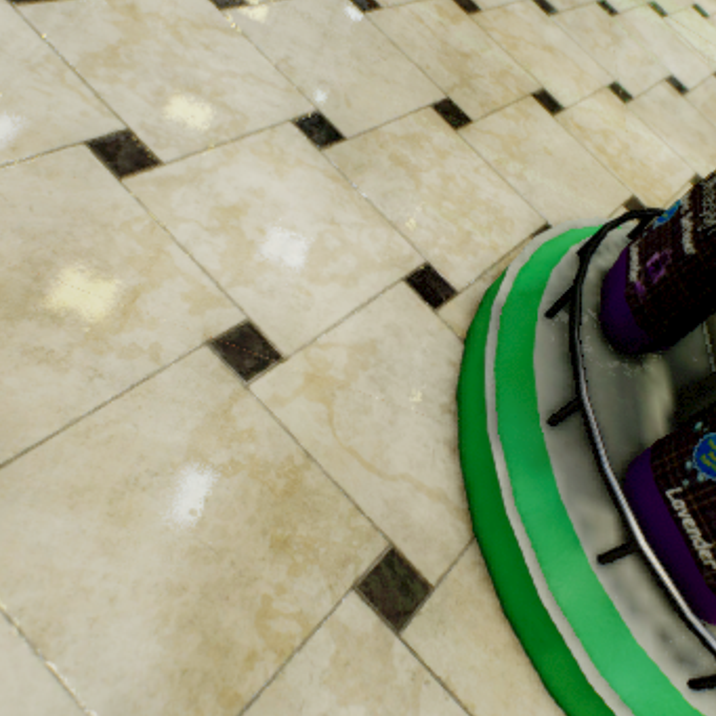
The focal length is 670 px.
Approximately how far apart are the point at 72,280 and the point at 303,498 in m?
0.49

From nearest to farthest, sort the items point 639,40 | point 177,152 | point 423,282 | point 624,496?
point 624,496
point 177,152
point 423,282
point 639,40

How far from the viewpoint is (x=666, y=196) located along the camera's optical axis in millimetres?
2007

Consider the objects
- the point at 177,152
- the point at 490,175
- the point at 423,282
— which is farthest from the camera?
the point at 490,175

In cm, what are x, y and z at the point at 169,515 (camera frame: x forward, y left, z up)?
(94, 25, -21)

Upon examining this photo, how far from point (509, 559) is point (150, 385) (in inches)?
24.0

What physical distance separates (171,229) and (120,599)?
62 centimetres

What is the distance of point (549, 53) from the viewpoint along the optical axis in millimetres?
2183

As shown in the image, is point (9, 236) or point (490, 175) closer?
point (9, 236)

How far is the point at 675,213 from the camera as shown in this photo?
46.8 inches

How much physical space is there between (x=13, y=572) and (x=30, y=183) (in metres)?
0.62

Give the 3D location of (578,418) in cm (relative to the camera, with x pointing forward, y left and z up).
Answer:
(113, -38, -10)

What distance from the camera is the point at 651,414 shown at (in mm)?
1215

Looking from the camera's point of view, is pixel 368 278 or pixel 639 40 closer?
pixel 368 278

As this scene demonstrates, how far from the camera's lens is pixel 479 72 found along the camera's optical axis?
192 cm

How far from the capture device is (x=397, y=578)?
1020 millimetres

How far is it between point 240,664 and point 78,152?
2.88 feet

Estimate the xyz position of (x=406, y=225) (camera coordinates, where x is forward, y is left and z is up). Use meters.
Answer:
(1.44, -0.11, 0.29)

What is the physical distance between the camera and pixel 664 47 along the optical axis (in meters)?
2.67

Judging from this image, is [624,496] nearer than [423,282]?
Yes

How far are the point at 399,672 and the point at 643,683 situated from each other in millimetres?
350

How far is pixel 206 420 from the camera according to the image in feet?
3.39

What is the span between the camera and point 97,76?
1308 millimetres
